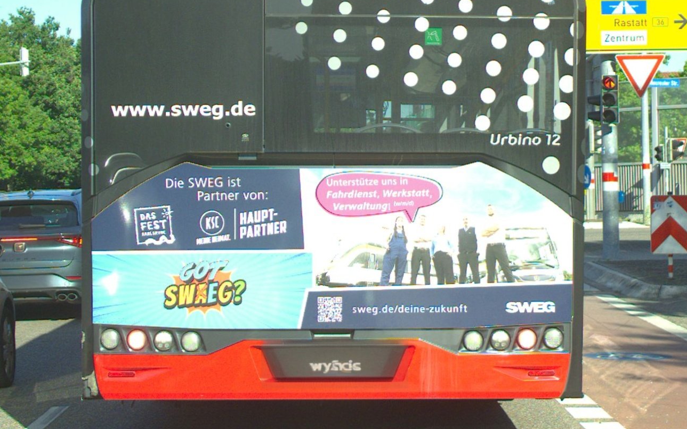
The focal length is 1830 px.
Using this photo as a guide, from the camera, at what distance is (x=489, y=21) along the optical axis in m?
8.99

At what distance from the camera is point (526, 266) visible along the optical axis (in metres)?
9.10

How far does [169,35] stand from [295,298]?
56.7 inches

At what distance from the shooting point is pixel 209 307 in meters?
9.06

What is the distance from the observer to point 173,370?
29.8ft

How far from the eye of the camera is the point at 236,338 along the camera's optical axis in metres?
9.14

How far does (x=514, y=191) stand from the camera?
906 centimetres

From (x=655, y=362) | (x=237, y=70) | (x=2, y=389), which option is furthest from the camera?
(x=655, y=362)

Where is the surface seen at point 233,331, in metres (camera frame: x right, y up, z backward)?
(-0.55, -0.58, -9.09)

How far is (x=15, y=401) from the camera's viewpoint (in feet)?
41.7

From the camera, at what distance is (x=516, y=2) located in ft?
29.6

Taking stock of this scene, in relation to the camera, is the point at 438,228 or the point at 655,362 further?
the point at 655,362

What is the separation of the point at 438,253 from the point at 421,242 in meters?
0.10

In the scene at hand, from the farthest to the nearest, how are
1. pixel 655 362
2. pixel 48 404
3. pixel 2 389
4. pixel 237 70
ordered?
pixel 655 362 → pixel 2 389 → pixel 48 404 → pixel 237 70

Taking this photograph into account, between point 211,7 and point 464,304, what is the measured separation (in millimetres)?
1922

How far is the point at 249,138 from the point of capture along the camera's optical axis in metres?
9.00

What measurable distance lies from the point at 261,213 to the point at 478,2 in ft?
4.91

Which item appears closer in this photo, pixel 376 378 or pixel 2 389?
pixel 376 378

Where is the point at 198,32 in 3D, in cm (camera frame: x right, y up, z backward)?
(-72, 89, -904)

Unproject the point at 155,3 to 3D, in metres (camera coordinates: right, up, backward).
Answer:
(-0.93, 1.04, -9.08)

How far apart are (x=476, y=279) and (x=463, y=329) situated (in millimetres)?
252

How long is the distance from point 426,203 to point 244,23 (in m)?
1.27

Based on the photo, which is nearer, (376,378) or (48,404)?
(376,378)
